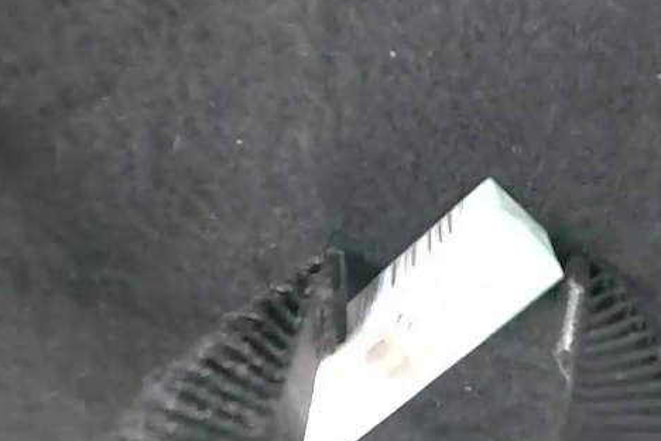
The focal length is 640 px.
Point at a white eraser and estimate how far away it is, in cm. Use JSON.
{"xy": [431, 310], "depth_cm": 11.6}
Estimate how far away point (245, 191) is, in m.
0.122
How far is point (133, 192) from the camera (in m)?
0.125
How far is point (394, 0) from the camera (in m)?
0.108
